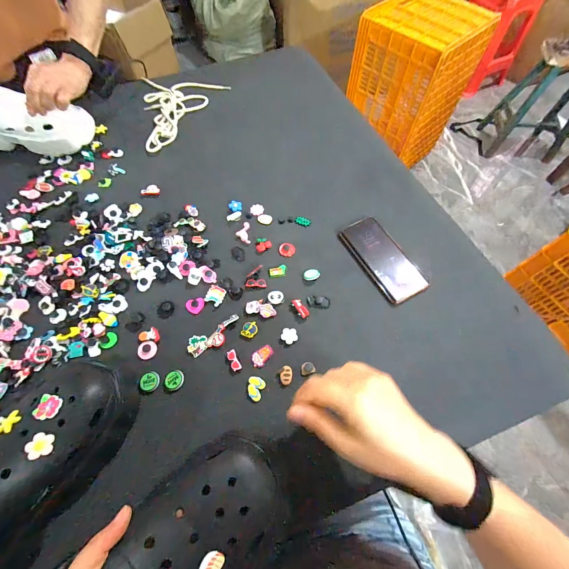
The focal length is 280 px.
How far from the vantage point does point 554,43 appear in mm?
1290

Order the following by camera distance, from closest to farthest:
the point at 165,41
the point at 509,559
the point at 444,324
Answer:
the point at 509,559 < the point at 444,324 < the point at 165,41

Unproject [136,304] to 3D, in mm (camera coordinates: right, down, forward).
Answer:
(-234, 32, 444)

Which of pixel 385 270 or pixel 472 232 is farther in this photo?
pixel 472 232

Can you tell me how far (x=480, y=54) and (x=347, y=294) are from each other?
5.012 ft

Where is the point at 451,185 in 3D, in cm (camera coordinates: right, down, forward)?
(94.6, -55.8, 156.4)

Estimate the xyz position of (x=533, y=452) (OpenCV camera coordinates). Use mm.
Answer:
(864, 583, 936)

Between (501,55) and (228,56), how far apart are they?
6.208 ft

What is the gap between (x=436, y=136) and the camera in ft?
5.312

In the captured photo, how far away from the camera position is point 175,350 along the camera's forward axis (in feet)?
1.330

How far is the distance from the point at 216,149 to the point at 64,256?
36.4cm

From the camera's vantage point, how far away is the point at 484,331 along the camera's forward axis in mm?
407

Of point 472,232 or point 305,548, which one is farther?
point 472,232

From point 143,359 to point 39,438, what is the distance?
13.4 centimetres

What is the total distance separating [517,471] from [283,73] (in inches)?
54.89

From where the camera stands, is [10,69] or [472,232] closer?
[10,69]

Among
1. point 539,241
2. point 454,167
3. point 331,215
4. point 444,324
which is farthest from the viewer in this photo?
point 454,167

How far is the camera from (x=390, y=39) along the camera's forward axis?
3.725 ft

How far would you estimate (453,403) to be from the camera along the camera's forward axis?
0.370 m

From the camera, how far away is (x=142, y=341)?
1.335 feet

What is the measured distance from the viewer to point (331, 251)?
473 mm

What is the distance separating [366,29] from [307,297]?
4.473 feet

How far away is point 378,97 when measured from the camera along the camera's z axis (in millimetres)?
1337
